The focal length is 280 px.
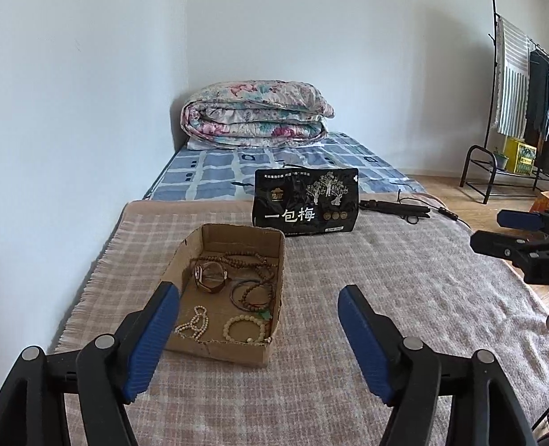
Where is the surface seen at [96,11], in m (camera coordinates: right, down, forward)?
(-0.372, -0.454, 0.360)

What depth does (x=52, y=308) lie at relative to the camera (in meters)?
0.320

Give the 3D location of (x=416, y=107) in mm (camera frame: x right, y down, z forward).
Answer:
(1088, -862, 1752)

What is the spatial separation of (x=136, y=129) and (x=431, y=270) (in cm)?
86.1

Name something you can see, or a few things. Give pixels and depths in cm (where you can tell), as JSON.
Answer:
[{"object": "blue checked sheet", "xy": [255, 162]}, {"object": "black folded stand", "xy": [395, 207], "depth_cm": 71.0}, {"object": "black snack bag", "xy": [306, 202], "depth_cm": 58.4}, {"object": "folded floral quilt", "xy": [255, 118], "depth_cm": 123.2}, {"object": "cream bead bracelet", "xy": [244, 327]}, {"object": "pale pearl strand", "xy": [193, 323]}]

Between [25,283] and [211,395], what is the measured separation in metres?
0.302

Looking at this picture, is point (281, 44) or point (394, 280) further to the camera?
point (281, 44)

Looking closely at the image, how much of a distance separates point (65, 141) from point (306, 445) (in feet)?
1.908

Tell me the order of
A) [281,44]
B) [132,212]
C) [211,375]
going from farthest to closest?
1. [281,44]
2. [132,212]
3. [211,375]

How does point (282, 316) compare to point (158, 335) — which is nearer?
point (158, 335)

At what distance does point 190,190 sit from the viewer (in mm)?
839

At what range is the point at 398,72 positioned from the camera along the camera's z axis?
63.64 inches

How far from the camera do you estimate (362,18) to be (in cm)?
140.7

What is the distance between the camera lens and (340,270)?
50.6cm

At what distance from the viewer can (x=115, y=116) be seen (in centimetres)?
56.9

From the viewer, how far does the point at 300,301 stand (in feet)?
1.429

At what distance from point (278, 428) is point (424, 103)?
2205 millimetres

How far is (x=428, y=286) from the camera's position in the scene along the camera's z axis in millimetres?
459
